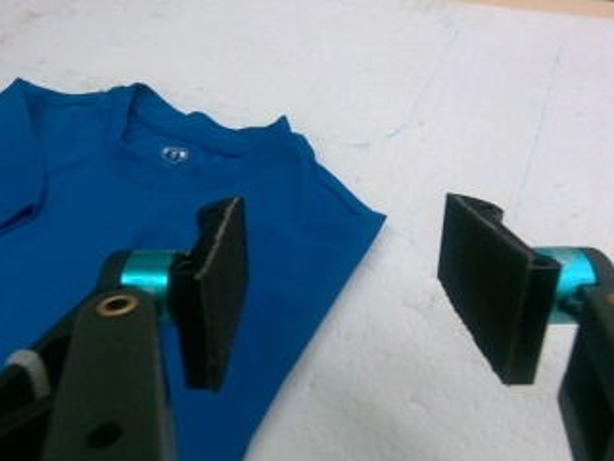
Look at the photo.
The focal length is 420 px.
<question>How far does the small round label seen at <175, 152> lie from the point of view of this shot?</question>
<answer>Roughly 10 in.</answer>
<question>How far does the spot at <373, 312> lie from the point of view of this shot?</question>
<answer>Roughly 7 in.</answer>
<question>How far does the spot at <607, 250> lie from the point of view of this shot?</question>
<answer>Roughly 7 in.</answer>
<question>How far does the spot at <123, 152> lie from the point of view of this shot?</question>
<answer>Roughly 10 in.</answer>
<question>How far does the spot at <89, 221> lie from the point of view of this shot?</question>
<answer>Roughly 9 in.</answer>
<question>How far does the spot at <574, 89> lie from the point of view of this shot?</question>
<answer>Roughly 10 in.</answer>
